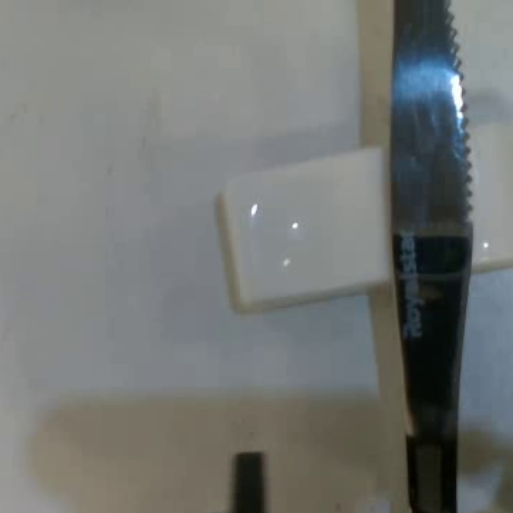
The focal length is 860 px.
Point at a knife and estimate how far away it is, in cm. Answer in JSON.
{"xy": [428, 256], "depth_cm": 19.3}
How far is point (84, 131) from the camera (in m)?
0.221
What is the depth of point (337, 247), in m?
0.202
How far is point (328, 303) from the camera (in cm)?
21.3
